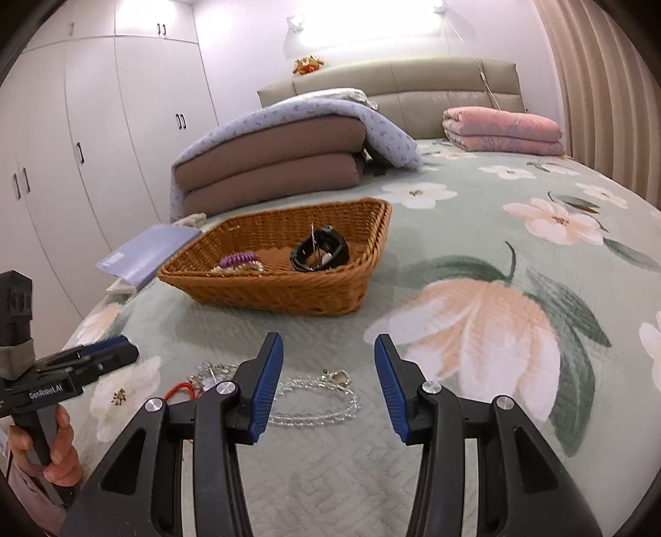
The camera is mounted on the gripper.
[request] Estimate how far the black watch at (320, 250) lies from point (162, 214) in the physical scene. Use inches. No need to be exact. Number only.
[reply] 59
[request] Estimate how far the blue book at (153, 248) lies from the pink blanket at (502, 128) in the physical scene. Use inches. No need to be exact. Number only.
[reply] 55
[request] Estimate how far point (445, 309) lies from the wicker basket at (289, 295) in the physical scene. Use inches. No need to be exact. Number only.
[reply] 6
